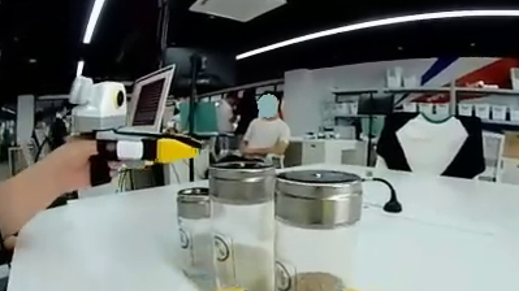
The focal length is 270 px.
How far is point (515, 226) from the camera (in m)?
0.380
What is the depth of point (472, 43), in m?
4.009
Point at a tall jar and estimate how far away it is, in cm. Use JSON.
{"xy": [316, 202], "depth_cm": 14.9}
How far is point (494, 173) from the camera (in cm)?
200.6
